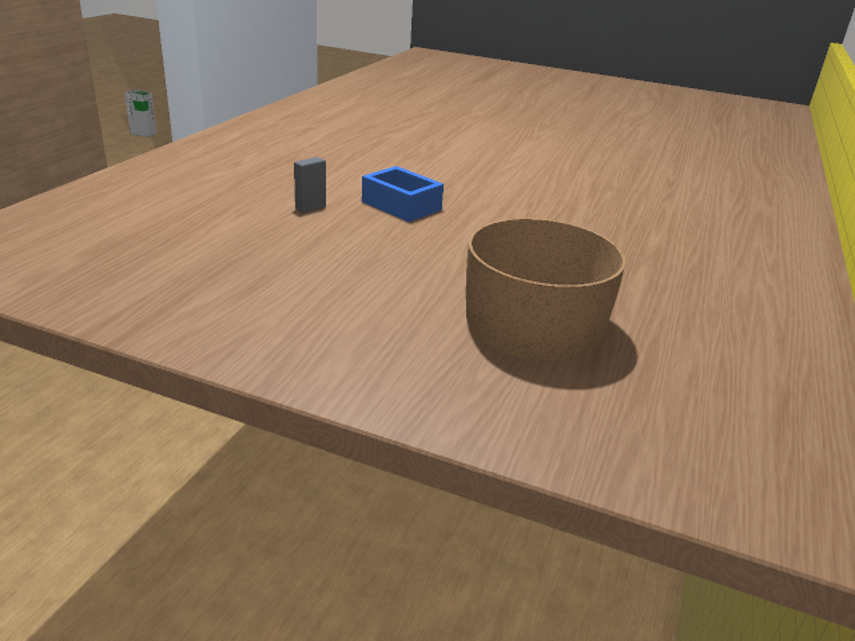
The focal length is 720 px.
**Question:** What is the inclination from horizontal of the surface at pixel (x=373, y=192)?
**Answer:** 90 deg

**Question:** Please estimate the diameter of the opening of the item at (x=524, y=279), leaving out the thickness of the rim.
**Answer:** 12.4 centimeters

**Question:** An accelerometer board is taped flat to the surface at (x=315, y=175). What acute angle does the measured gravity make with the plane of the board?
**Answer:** 0 deg

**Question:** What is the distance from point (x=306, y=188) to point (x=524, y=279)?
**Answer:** 34.0 centimeters

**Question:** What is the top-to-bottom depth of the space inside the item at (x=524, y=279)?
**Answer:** 6.7 centimeters

